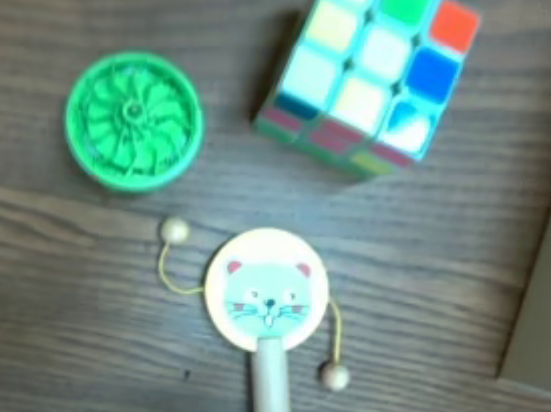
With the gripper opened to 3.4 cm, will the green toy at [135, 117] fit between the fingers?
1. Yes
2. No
2.
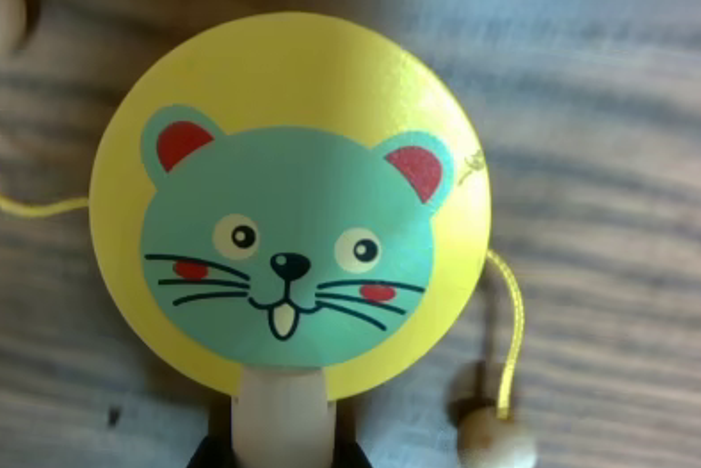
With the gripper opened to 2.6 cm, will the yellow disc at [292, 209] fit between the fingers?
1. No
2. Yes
1.
